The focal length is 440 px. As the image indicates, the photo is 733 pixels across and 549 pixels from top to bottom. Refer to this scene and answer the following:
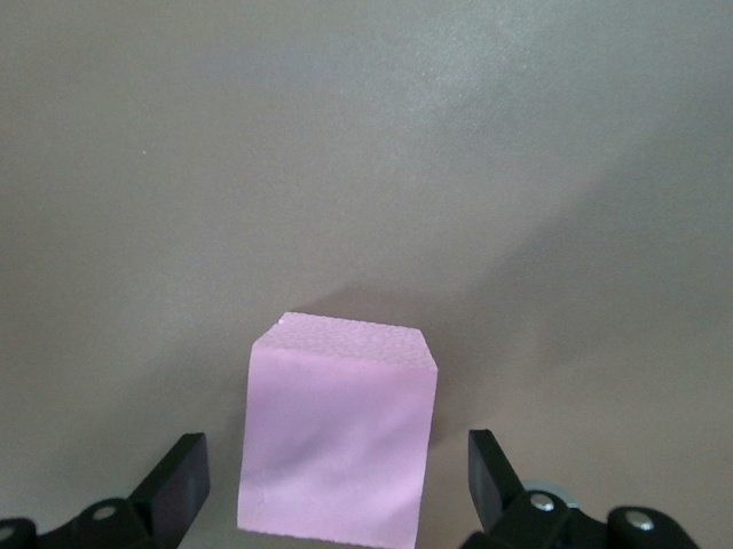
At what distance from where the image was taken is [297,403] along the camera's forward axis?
138mm

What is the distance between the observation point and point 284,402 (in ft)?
0.454

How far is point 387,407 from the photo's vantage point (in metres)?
0.138

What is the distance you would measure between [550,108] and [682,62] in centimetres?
5.7

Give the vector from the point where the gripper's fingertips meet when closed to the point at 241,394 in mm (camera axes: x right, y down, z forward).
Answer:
(-48, -6, 37)

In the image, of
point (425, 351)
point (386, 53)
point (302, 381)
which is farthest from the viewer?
point (386, 53)

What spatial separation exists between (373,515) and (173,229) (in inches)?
5.56

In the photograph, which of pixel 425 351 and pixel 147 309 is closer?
pixel 425 351

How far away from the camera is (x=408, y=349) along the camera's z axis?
16.0cm

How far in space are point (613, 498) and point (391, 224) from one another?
0.164 metres

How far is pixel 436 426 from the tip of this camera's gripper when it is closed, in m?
0.057

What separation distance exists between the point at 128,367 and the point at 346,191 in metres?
0.127

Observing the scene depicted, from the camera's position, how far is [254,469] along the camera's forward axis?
14.0cm

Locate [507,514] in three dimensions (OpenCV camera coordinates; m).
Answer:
(0.032, 0.055, 0.101)

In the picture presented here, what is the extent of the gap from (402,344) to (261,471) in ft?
0.211

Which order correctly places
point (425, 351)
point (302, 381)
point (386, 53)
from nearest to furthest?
point (302, 381) < point (425, 351) < point (386, 53)

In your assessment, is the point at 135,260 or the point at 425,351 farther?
the point at 135,260

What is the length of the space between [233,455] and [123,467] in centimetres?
5.3

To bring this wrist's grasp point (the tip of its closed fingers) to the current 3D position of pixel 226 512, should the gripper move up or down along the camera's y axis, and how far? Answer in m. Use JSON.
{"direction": "down", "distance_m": 0.052}

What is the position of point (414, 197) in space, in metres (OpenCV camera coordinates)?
(0.019, -0.034, 0.191)

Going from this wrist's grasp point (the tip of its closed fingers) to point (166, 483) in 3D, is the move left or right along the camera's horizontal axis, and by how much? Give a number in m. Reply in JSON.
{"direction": "left", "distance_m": 0.044}

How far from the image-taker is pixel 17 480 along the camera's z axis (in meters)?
0.206

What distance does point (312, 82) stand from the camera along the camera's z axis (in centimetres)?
18.7

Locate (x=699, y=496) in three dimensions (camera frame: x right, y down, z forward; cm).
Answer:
(15.3, 10.2, 20.4)

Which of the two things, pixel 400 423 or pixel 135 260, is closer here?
pixel 400 423

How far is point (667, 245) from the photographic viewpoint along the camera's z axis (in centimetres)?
19.2

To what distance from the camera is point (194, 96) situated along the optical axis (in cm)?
18.8
